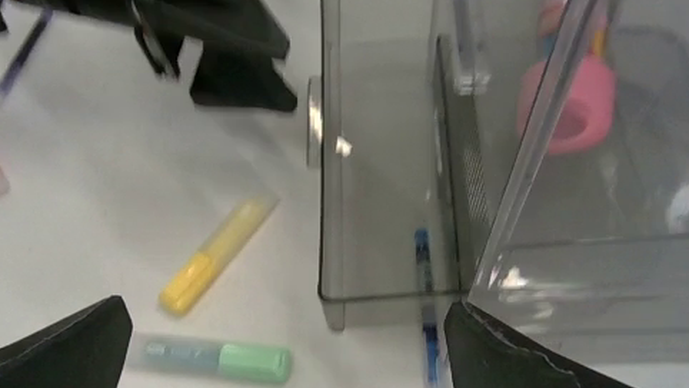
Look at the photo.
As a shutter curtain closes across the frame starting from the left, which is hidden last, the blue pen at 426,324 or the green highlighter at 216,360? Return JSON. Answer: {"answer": "the blue pen"}
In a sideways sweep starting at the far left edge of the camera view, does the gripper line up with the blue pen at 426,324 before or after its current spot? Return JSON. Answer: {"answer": "after"}
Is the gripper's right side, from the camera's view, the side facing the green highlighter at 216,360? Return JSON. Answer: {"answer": "no"}
